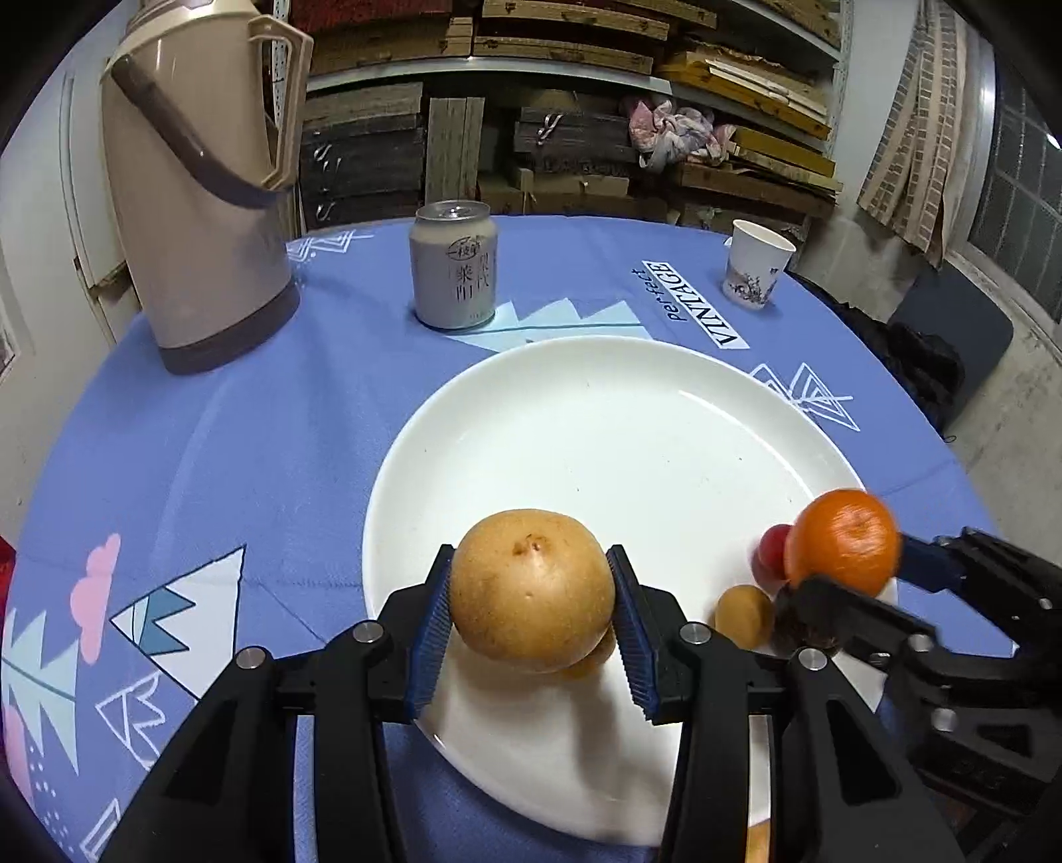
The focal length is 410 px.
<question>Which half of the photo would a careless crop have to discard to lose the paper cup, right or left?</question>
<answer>right</answer>
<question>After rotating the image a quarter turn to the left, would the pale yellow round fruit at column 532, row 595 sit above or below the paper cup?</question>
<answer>below</answer>
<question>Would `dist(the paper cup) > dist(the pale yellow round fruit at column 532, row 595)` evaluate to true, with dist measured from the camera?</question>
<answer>yes</answer>
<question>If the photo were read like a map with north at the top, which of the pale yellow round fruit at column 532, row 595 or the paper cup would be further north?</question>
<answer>the paper cup</answer>
